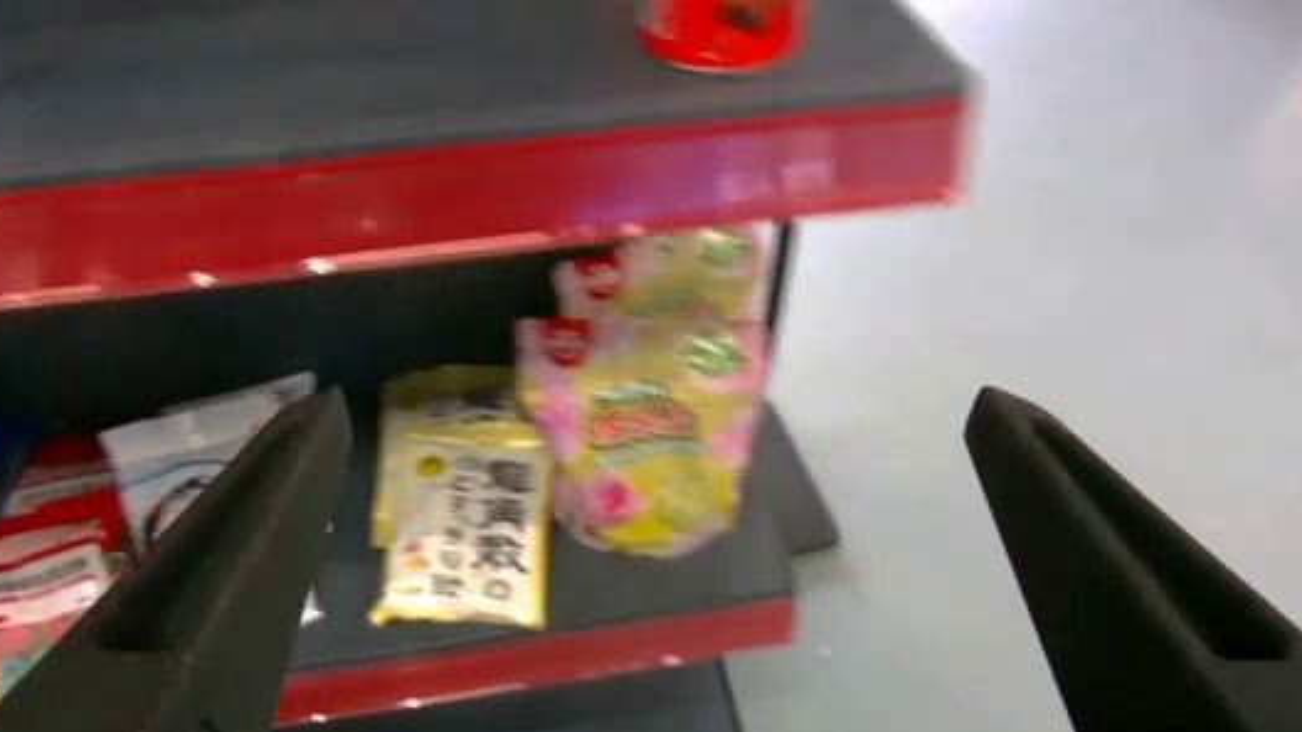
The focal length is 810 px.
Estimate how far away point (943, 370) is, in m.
1.428
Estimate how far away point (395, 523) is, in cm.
67.5
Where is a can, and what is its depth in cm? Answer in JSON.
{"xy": [723, 48], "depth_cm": 31.7}
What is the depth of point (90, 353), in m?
0.715
